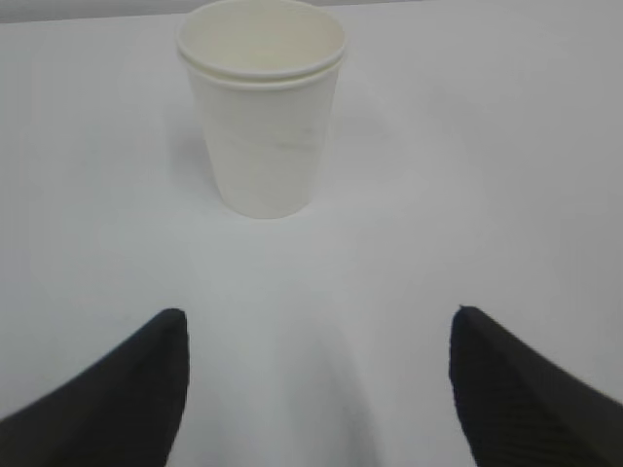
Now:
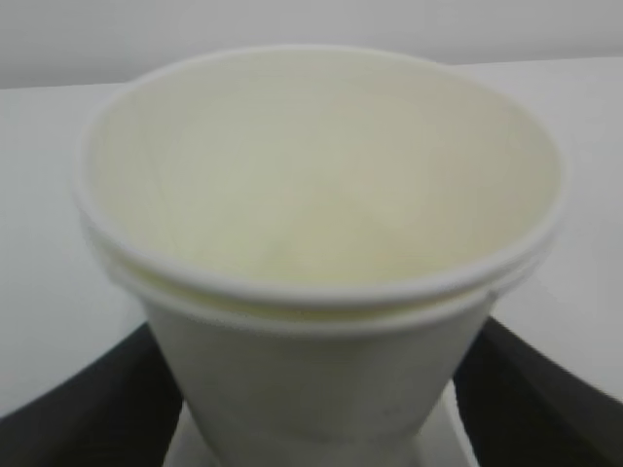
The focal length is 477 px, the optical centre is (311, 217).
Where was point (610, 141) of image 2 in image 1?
[475, 53]
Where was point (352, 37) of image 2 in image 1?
out of view
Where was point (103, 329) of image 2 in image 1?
[172, 146]
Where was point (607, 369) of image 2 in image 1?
[429, 159]
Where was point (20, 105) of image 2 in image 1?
[81, 32]
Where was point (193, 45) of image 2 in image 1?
out of view
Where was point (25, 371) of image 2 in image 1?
[138, 162]
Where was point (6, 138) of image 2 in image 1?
[80, 53]
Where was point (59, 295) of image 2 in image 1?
[144, 132]
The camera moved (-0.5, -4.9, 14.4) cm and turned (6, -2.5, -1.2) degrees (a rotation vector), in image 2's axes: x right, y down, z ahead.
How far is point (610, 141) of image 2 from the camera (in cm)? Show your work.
Same point in image 1: (475, 53)
Lens distortion: small
Corrected for the turn = (475, 53) rotated by (-6, 2.5, 1.2) degrees = (496, 109)
Shift in x = 496 − 610 = -114 px
Pixels from centre = 496 − 311 = 185 px
Depth = (focal length × move right − pixels from centre × move ahead) / shift = (477 × (-0.5) − 185 × 14.4) / (-114) = (-238.5 − 2664) / (-114) = -2902.5 / (-114) = 25.5 cm
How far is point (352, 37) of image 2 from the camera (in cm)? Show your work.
Same point in image 1: out of view, so can't triangulate
Estimated depth ≈ 33.5 cm
